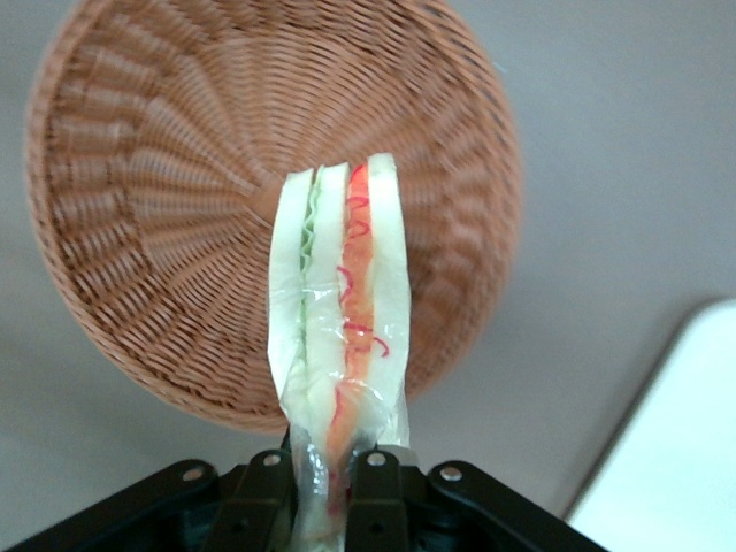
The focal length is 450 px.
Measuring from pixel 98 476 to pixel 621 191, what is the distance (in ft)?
1.536

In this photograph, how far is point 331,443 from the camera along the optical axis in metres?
0.137

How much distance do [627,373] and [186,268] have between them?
32.6 centimetres

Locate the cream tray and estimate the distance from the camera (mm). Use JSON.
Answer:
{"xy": [677, 461], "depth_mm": 334}

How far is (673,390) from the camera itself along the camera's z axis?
320 mm

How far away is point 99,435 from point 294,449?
33.0 cm

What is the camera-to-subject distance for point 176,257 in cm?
31.4

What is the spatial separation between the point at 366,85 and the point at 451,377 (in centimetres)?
21.1

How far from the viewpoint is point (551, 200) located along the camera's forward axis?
11.69 inches

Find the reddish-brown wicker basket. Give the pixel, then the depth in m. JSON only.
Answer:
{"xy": [173, 206], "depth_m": 0.307}

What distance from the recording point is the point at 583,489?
0.348m

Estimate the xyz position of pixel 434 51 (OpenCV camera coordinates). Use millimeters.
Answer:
(34, -123, 236)

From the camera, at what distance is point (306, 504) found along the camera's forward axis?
12.7 centimetres

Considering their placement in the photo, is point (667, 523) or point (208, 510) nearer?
point (208, 510)

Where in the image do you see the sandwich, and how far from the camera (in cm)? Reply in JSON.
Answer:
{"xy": [343, 309], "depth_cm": 15.7}

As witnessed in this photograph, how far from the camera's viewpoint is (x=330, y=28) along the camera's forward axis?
266mm

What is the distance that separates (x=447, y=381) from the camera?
0.334 metres

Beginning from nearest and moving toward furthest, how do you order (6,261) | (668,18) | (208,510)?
1. (208,510)
2. (668,18)
3. (6,261)

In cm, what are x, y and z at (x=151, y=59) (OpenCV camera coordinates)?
(-13.5, -13.7, 27.1)

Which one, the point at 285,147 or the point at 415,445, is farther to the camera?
the point at 415,445
